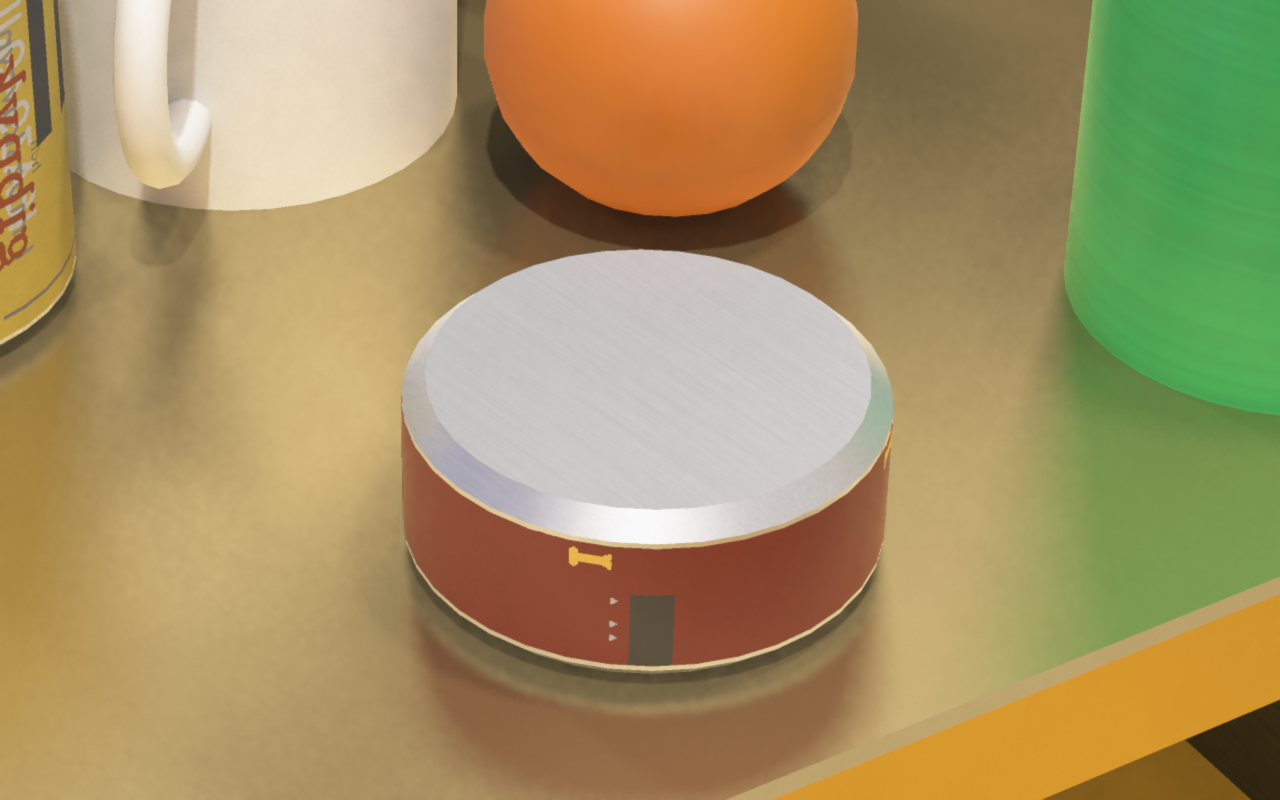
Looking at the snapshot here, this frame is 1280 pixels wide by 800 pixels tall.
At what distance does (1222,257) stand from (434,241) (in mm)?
157

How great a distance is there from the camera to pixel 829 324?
2.264ft

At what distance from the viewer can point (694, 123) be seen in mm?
741

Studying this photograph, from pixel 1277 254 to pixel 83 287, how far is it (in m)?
0.227

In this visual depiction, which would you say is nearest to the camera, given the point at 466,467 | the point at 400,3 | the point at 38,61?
the point at 466,467

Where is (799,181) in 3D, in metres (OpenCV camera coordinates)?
(0.032, -0.044, 0.792)

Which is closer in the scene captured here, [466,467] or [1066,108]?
[466,467]

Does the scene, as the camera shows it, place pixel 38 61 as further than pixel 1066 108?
No

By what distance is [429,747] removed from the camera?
2.130ft

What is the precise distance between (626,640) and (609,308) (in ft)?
0.219

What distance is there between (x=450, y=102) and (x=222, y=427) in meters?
0.115

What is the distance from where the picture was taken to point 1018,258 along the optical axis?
2.532 feet

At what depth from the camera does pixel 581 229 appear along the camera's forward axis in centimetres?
77.6

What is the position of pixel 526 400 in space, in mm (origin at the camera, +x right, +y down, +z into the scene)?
(-19, 0, 669)

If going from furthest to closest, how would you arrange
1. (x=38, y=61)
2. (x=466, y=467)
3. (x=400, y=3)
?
(x=400, y=3), (x=38, y=61), (x=466, y=467)

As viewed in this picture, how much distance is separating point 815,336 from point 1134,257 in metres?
0.077

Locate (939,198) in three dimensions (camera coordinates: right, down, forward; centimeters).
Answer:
(6.0, -4.0, 78.9)

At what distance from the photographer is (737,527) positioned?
64.7cm

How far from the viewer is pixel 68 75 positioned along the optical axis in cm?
77.4

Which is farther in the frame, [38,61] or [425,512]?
[38,61]

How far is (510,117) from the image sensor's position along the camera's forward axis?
764mm

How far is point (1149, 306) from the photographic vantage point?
73.2cm

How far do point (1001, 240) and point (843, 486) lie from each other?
0.133 meters
